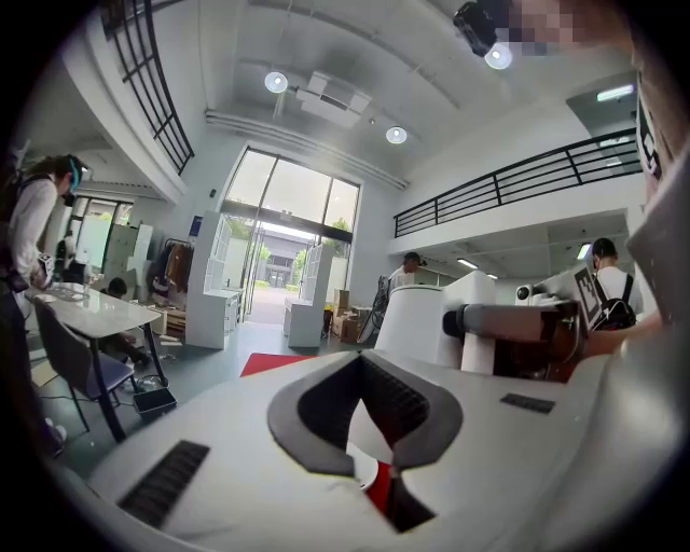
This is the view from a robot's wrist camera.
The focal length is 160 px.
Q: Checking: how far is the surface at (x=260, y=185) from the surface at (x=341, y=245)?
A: 2.70 m
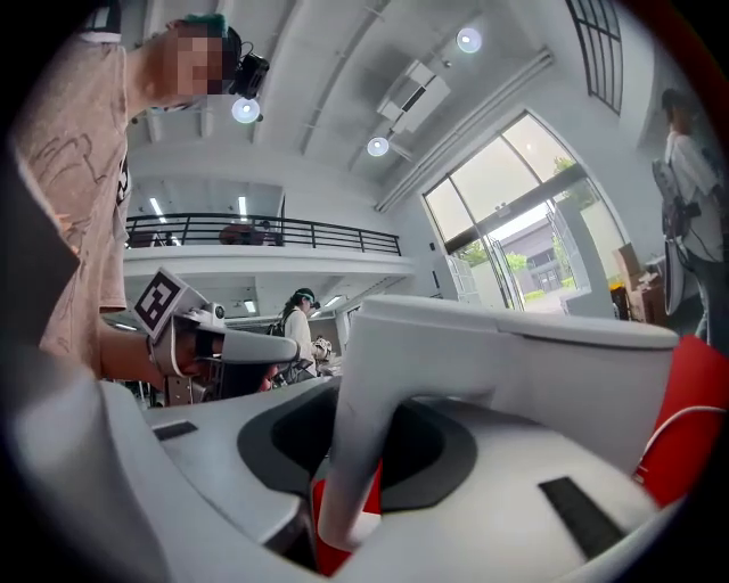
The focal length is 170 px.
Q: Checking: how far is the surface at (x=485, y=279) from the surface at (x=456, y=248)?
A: 1.03 m
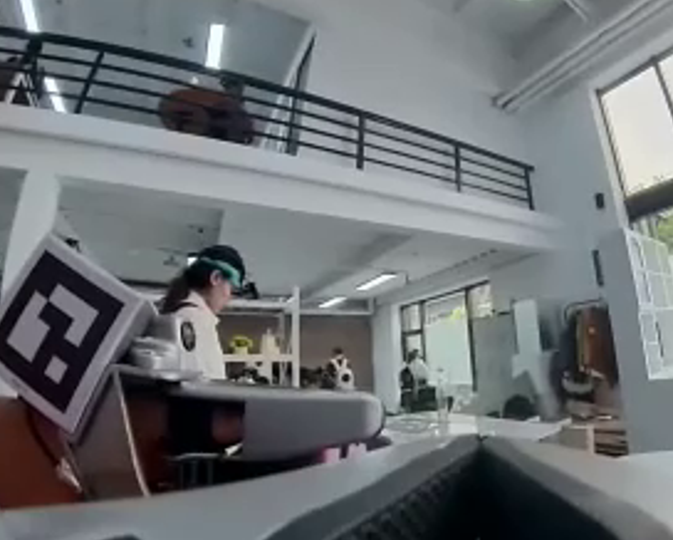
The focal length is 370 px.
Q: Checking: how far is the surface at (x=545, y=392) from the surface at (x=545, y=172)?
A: 2.92 m
